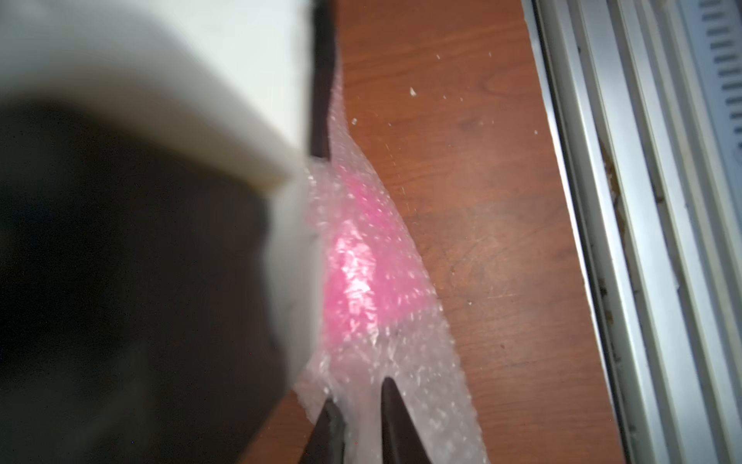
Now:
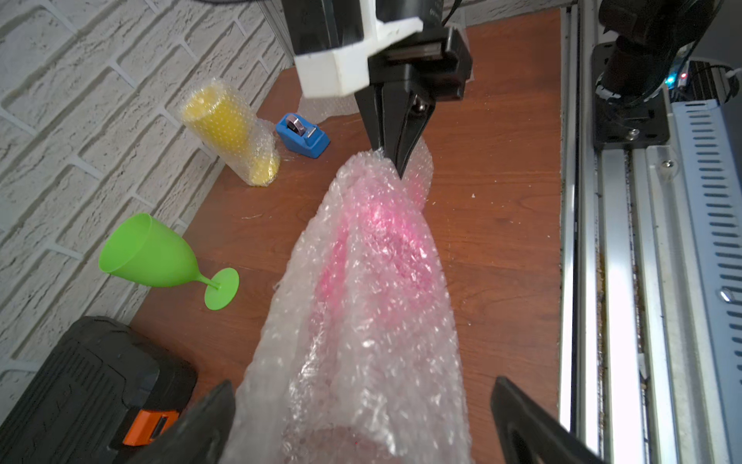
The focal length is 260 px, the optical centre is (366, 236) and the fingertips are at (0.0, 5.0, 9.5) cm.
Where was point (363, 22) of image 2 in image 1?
out of view
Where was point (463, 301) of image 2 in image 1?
[452, 272]
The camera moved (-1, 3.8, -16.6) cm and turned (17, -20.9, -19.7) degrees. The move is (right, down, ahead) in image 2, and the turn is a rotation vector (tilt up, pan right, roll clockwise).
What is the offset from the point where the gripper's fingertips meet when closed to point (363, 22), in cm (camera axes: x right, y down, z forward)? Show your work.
Same point in image 1: out of view, so can't triangulate
Estimated depth ≈ 13.9 cm
Right of the camera ≈ -0.1 cm
Down from the camera ≈ -10.8 cm
Offset = (right, down, depth) - fingertips = (-0.1, -10.8, 13.9) - (0.0, 5.0, 9.5) = (-0.1, -15.8, 4.4) cm
Would closing now pinch that exact spot? no
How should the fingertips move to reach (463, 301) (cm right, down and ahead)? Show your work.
Same point in image 1: (452, 272)
Lens distortion: small
Corrected for the turn = (452, 272) rotated by (-17, 20.9, 19.7) degrees = (555, 433)
Shift in y = 433 - 301 = 132 px
Pixels from centre = 433 - 236 = 197 px
Depth = (focal length × move down - pixels from centre × move ahead) / shift = (260 × 3.8 - 197 × (-16.6)) / 132 = (988 - (-3270.2)) / 132 = 4258.2 / 132 = 32.3 cm
Right of the camera ≈ 12.1 cm
Down from the camera ≈ 7.5 cm
Offset = (right, down, depth) - fingertips = (12.1, 7.5, 32.3) - (0.0, 5.0, 9.5) = (12.1, 2.5, 22.8) cm
Would closing now pinch that exact spot? no
